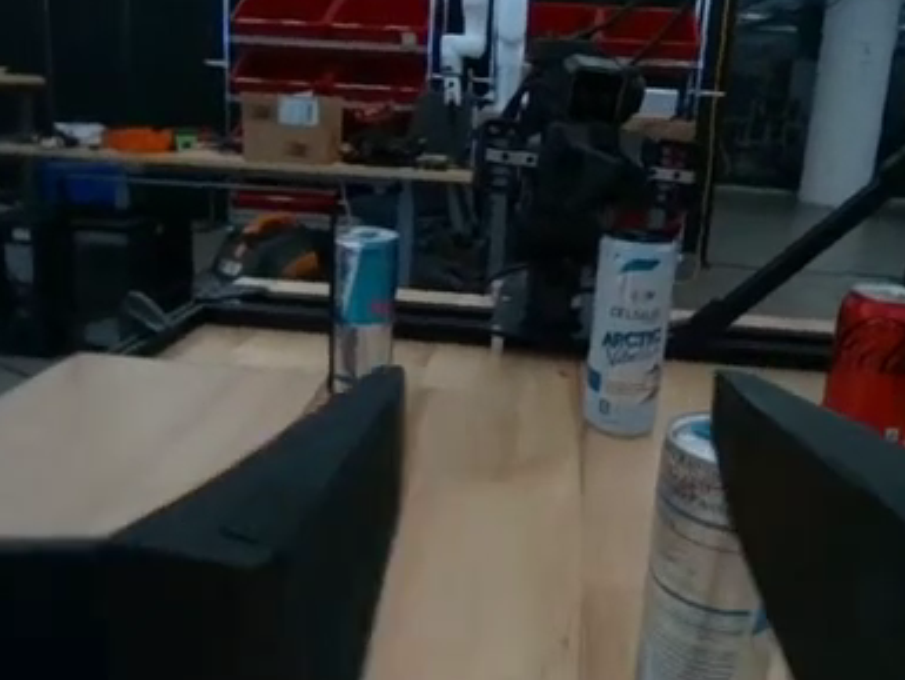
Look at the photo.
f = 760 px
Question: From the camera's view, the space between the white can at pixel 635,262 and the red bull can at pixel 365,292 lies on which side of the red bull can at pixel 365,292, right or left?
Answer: right

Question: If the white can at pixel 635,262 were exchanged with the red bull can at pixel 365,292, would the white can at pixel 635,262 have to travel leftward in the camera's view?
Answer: yes

